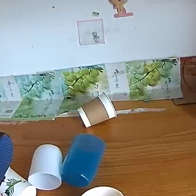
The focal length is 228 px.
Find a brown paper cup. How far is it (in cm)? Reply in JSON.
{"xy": [96, 110], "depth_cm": 54.8}
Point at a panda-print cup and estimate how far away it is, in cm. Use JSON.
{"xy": [15, 188], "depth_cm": 34.5}
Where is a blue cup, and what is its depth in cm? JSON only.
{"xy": [83, 160], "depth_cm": 40.2}
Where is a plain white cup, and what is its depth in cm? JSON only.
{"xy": [46, 166], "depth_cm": 39.2}
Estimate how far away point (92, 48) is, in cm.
62.9
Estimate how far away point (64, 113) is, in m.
0.636
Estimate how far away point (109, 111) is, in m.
0.550
